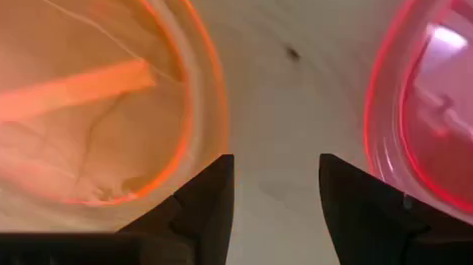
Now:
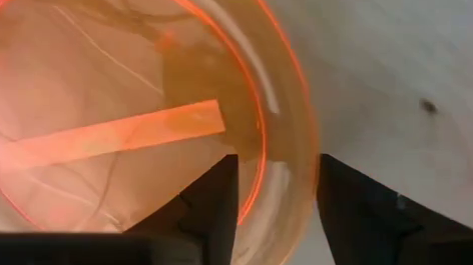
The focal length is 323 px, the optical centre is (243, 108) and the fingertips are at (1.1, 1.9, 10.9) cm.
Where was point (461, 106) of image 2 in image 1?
[316, 52]
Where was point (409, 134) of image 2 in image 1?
[282, 79]
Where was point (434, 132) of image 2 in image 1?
[299, 75]
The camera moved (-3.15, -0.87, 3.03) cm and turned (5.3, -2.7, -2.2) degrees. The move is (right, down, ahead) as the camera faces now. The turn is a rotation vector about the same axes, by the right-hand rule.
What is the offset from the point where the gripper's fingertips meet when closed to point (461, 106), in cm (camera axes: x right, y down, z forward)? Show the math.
In image 1: (316, 52)
Lens distortion: small
With the camera's turn undone = (316, 52) rotated by (-5.3, 2.7, 2.2) degrees = (333, 85)
Disparity in x = 333 - 461 = -128 px
Pixels from centre = 333 - 243 = 90 px
Depth = (focal length * move right - pixels from centre * move ahead) / disparity = (323 * (-3.15) - 90 * 3.03) / (-128) = (-1017.45 - 272.7) / (-128) = -1290.15 / (-128) = 10.1 cm
Right of the camera = (x - centre x) * depth / focal length = (461 - 243) * 10.1 / 323 = 6.8 cm
Down from the camera = (y - centre y) * depth / focal length = (106 - 108) * 10.1 / 323 = -0.1 cm
From the fingertips = (right, down, depth) - fingertips = (6.8, -0.1, 10.1) - (1.1, 1.9, 10.9) = (5.7, -2.0, -0.8) cm
Between the fingers? no
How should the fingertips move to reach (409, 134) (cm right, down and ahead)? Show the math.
In image 1: (282, 79)
Lens distortion: small
With the camera's turn undone = (282, 79) rotated by (-5.3, 2.7, 2.2) degrees = (298, 111)
Disparity in x = 298 - 409 = -111 px
Pixels from centre = 298 - 243 = 55 px
Depth = (focal length * move right - pixels from centre * move ahead) / disparity = (323 * (-3.15) - 55 * 3.03) / (-111) = (-1017.45 - 166.65) / (-111) = -1184.1 / (-111) = 10.7 cm
Right of the camera = (x - centre x) * depth / focal length = (409 - 243) * 10.7 / 323 = 5.5 cm
Down from the camera = (y - centre y) * depth / focal length = (134 - 108) * 10.7 / 323 = 0.9 cm
From the fingertips = (right, down, depth) - fingertips = (5.5, 0.9, 10.7) - (1.1, 1.9, 10.9) = (4.4, -1.0, -0.2) cm
Between the fingers? maybe
